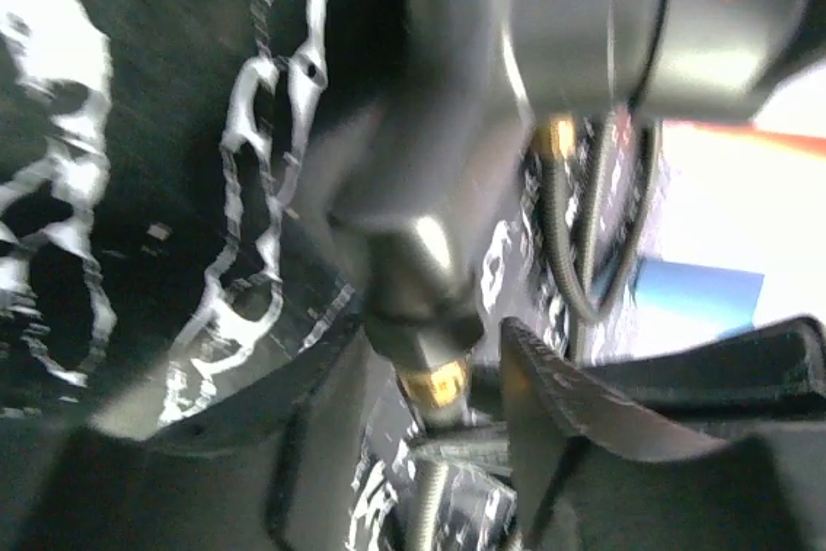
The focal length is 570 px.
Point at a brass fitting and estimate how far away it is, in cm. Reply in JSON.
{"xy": [439, 388], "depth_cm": 16.0}
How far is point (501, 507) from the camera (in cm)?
40.0
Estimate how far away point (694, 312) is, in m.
0.632
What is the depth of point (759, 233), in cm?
80.1
